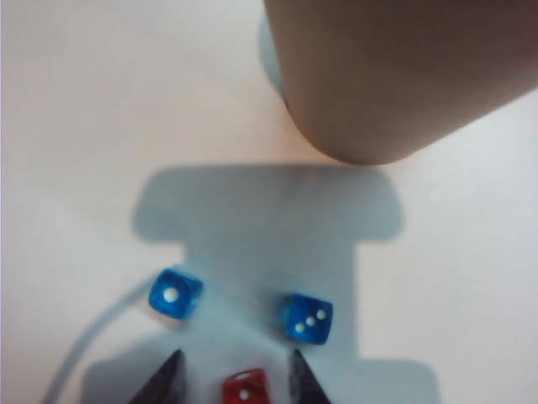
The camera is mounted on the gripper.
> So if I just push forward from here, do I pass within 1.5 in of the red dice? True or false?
true
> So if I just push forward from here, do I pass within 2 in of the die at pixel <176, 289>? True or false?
true
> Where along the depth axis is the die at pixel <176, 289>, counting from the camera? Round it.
approx. 4 in
